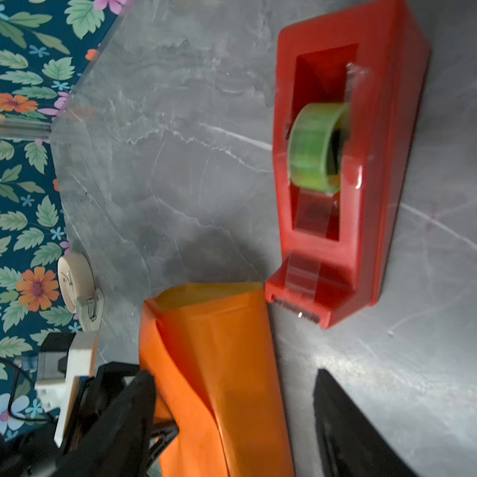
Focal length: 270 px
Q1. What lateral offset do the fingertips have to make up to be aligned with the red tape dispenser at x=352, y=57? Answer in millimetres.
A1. It's 58 millimetres to the right.

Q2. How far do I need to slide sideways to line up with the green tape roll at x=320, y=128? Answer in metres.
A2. I'd say 0.044 metres to the right.

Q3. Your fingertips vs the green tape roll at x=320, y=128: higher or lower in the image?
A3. The fingertips are lower in the image.

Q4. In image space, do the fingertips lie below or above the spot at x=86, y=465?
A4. In the photo, the fingertips are above the spot at x=86, y=465.

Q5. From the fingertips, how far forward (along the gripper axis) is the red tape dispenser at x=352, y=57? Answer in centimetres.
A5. Looks like 8.3 centimetres.

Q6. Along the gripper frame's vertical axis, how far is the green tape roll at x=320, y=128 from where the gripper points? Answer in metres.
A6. It's 0.073 metres up in the gripper's frame.

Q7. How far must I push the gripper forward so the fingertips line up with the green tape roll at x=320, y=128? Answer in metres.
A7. I'd say 0.069 metres.

